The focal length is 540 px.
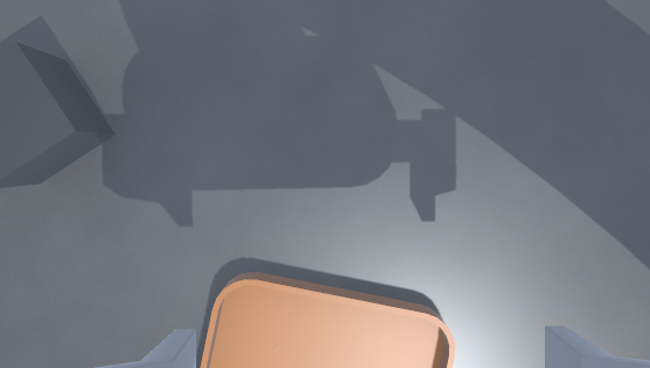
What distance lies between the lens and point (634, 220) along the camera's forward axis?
22.3 centimetres

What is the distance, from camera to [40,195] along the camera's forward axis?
0.219 metres

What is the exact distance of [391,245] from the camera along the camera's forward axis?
0.728ft

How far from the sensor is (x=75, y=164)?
0.716 feet

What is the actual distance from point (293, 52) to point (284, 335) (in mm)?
115

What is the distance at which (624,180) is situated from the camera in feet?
0.728

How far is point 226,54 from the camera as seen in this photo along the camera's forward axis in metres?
0.217

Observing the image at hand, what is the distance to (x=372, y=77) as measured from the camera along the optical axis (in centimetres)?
21.8

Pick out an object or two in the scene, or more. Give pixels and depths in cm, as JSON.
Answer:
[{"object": "tray", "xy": [320, 332], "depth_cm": 22.1}, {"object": "cube", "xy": [20, 118], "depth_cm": 18.1}]

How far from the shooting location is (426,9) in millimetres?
217

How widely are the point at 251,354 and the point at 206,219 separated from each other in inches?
2.25

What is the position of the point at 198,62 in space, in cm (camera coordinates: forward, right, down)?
(21.7, -5.2, -4.9)

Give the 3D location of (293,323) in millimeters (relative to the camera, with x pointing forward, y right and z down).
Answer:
(220, -13, 56)
